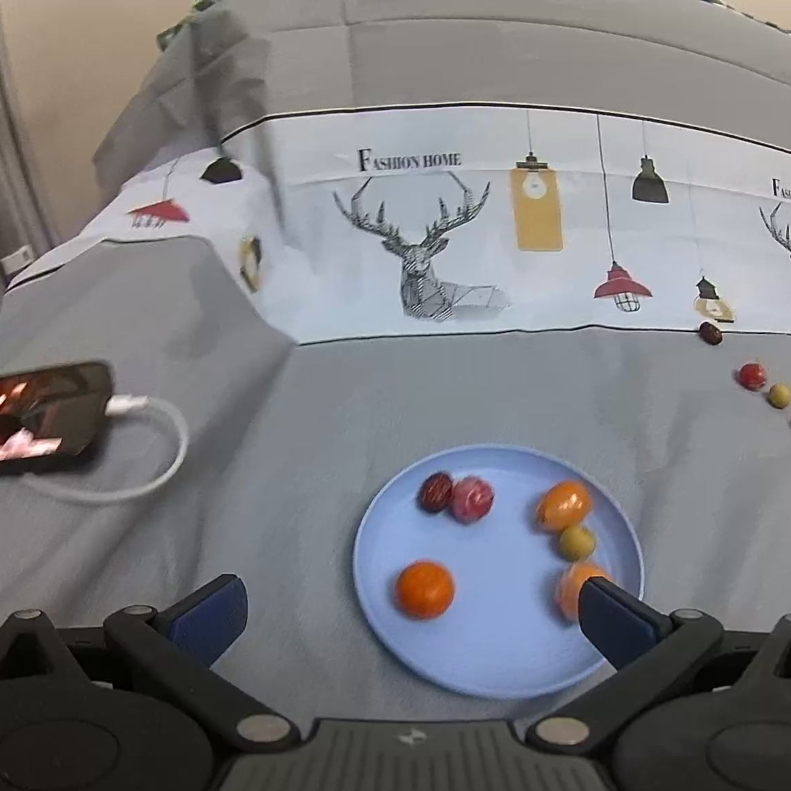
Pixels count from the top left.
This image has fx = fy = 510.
[request] In image pixel coordinates, with x growing rightward, does the phone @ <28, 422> have a larger x value than the orange fruit @ <424, 585>?
[reply] no
[request] Numbering them 1 and 2 from the right in this photo, which gets number 1, the phone or the orange fruit @ <424, 585>?
[reply] the orange fruit
[request] From which side should air be blown at the grey cloth @ <755, 526> to move it toward the photo's middle, right or left?
[reply] right
